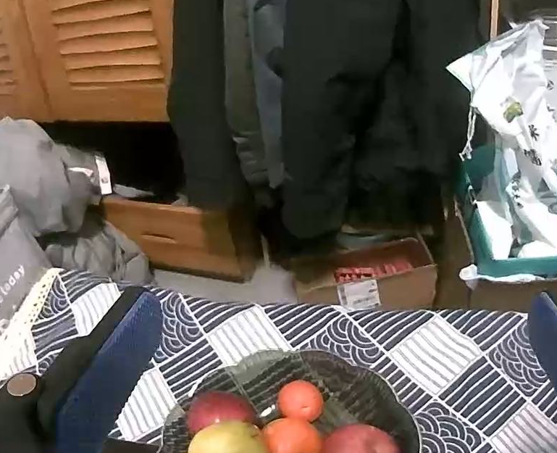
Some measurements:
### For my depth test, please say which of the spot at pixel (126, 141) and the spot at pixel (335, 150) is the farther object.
The spot at pixel (126, 141)

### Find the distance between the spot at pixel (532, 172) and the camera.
58 centimeters

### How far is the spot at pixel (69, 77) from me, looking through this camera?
79 centimeters

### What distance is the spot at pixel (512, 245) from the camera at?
62 centimeters

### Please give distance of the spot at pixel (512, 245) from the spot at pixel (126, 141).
88 centimeters

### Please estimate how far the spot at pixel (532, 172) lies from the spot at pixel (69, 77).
86 centimeters

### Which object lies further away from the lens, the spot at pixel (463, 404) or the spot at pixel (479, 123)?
The spot at pixel (479, 123)

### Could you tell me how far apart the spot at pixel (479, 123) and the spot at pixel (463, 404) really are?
50 centimeters

